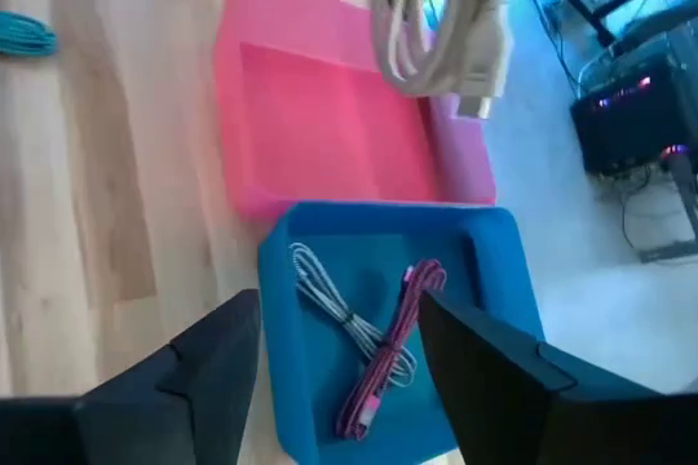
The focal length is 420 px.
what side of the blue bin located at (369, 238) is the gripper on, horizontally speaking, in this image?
Left
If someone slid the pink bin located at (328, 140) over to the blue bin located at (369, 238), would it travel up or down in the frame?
Down
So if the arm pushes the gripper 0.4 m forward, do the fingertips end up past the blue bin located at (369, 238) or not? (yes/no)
Yes
